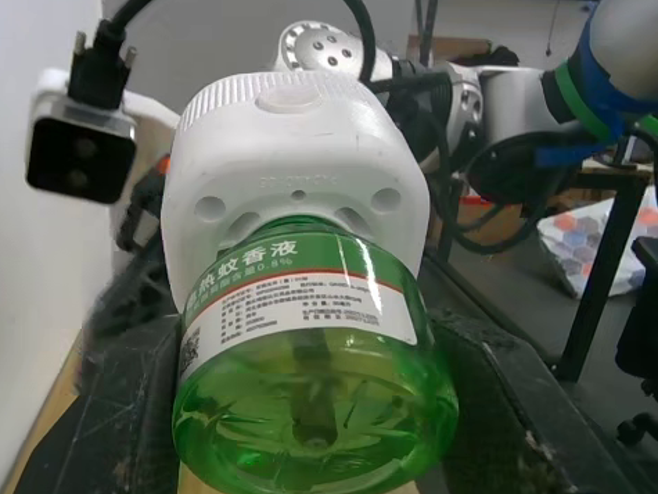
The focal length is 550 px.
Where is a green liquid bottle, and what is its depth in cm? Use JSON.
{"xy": [316, 398], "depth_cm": 7.2}
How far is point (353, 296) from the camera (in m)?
0.07
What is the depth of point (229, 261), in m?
0.08
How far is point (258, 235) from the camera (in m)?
0.09
